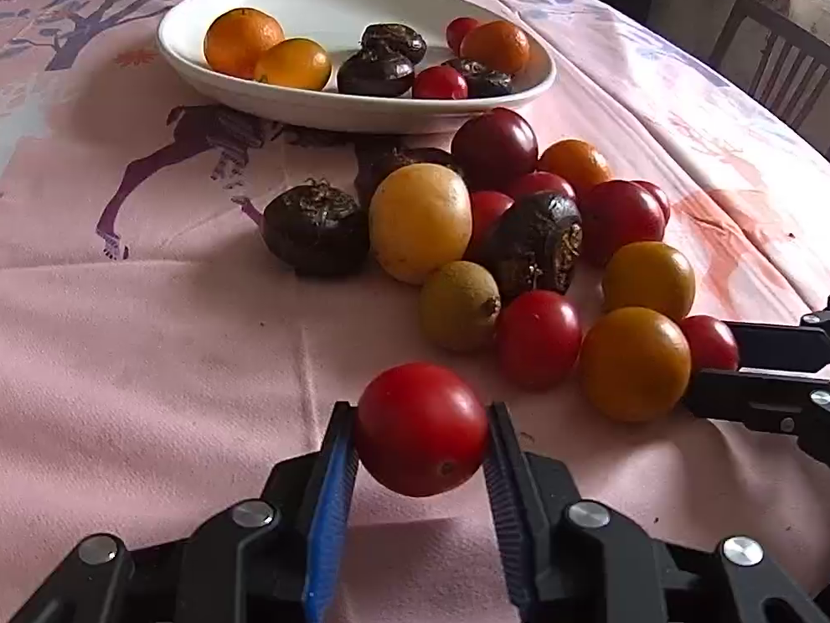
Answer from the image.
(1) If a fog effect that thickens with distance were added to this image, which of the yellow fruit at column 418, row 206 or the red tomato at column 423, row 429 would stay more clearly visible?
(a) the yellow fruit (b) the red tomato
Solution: b
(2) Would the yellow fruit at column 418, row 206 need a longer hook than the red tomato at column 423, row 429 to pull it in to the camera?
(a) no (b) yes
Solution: b
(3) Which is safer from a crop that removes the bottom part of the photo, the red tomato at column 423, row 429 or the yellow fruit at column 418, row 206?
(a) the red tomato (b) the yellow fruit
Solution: b
